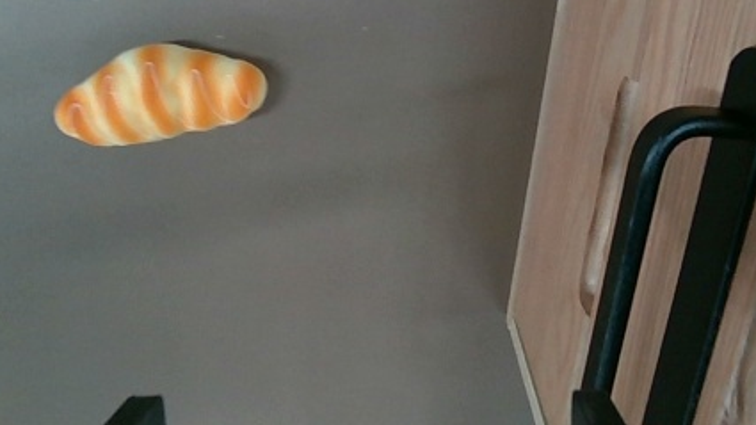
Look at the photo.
How much is the width of the small orange toy bread? (in cm) Round it. Don't use digits. Answer: six centimetres
Guess the length of the small orange toy bread. (in cm) Round it. Don't use digits. Answer: thirteen centimetres
What depth does the camera see the small orange toy bread at? (in cm) Round it. Don't use digits. Answer: forty-three centimetres
